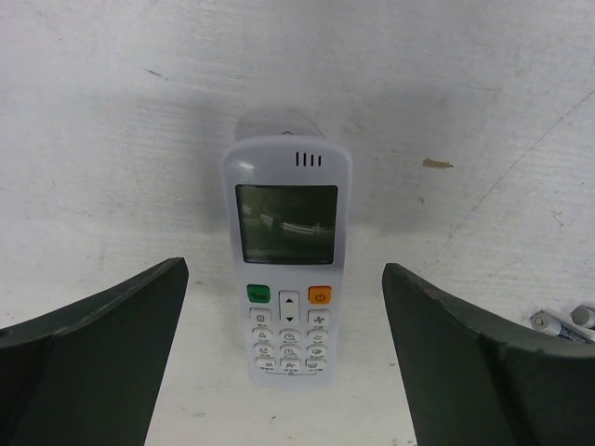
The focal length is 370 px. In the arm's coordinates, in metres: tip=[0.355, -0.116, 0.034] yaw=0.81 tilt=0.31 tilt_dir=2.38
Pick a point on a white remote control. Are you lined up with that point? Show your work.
White remote control: at (287, 268)
Spot straight below the gripper: (283, 269)
Offset right in the picture: about 0.001 m
Offset up in the picture: about 0.000 m
Picture right, in the arm's axes = (cos(yaw), sin(yaw)) = (cos(0.81), sin(0.81)) = (0.689, 0.724)
Picture up, in the arm's axes = (-sin(yaw), cos(yaw)) = (-0.724, 0.689)
Move = offset right * picture right + offset up * picture up = 0.001 * (0.689, 0.724) + 0.000 * (-0.724, 0.689) = (0.001, 0.001) m
Target = tip + move = (0.355, -0.116) + (0.001, 0.001) = (0.356, -0.115) m
Distance to move = sqrt(0.001^2 + 0.001^2) = 0.001 m
Lined up (within 0.02 m)? 0.001 < 0.02, so yes
